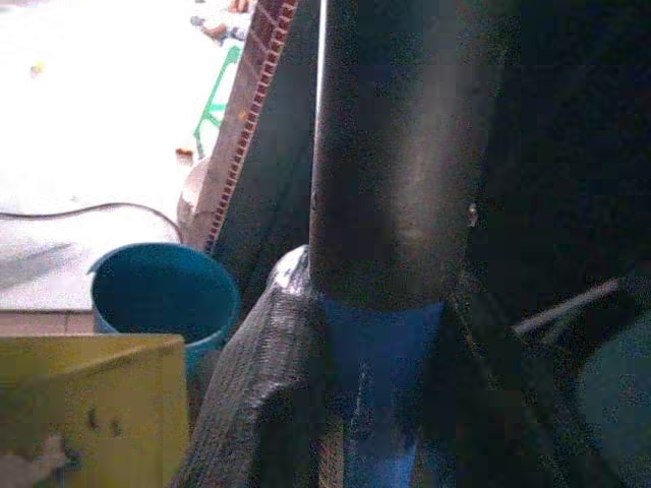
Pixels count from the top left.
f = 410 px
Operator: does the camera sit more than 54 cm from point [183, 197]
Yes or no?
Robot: Yes.
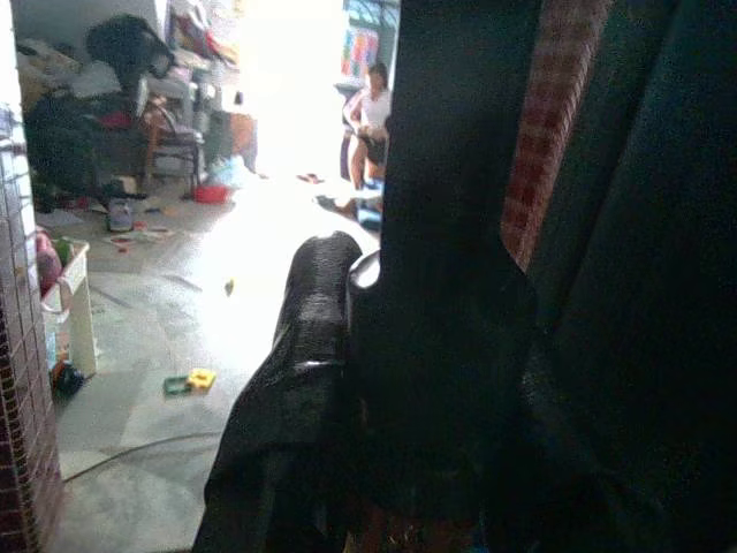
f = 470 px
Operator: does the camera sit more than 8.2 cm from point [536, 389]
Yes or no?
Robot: No.
